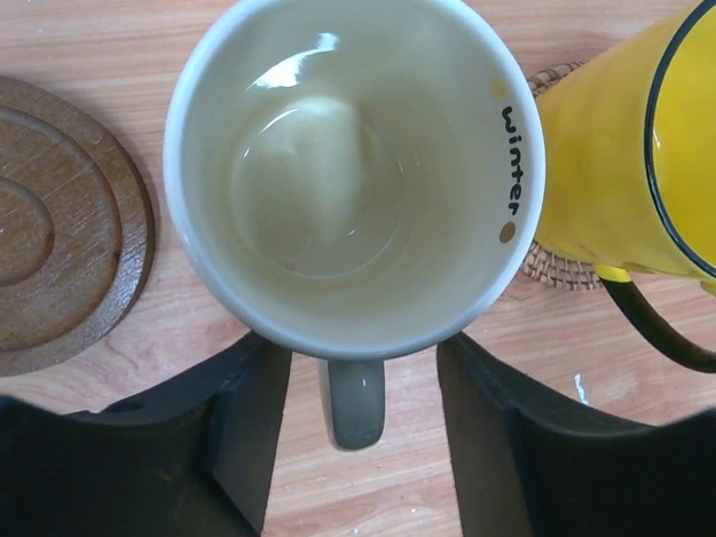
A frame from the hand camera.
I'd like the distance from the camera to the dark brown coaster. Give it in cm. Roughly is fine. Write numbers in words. seventeen centimetres
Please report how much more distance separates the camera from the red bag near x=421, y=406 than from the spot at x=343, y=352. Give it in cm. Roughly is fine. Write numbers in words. not in view
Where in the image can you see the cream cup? x=353, y=167
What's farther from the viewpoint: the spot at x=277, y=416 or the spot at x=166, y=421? the spot at x=277, y=416
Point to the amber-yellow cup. x=634, y=156
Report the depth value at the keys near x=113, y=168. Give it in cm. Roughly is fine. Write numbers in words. not in view
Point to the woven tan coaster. x=553, y=266
